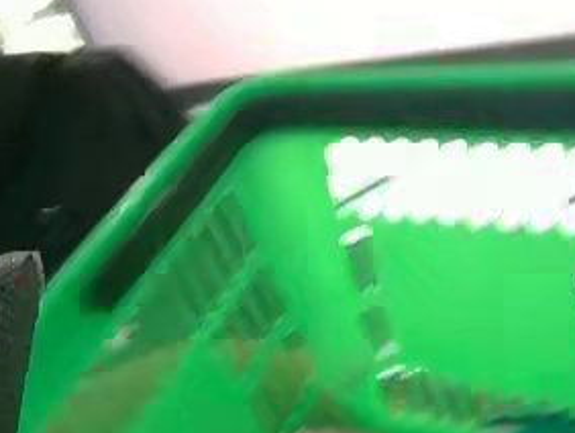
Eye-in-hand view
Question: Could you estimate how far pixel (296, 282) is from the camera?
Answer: Looks like 38.6 centimeters.

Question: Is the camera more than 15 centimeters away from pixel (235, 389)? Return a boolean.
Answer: true

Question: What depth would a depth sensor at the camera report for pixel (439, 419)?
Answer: Roughly 37.8 centimeters.

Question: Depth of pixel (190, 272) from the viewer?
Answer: It's roughly 33.4 centimeters from the lens.

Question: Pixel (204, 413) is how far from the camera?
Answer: 34.5 centimeters.

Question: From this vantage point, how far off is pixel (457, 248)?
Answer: Approximately 34.0 centimeters.

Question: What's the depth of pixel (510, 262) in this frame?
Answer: Close to 32.8 centimeters.

